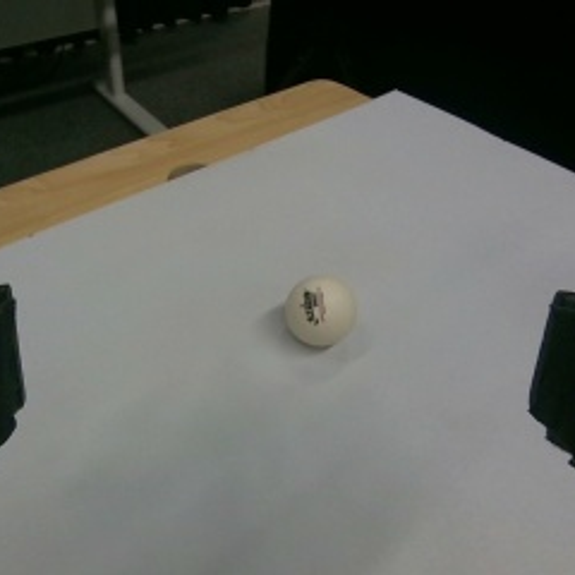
<question>With the gripper opened to 6.8cm, will the table tennis ball fit between the fingers? Return a boolean.</question>
<answer>true</answer>
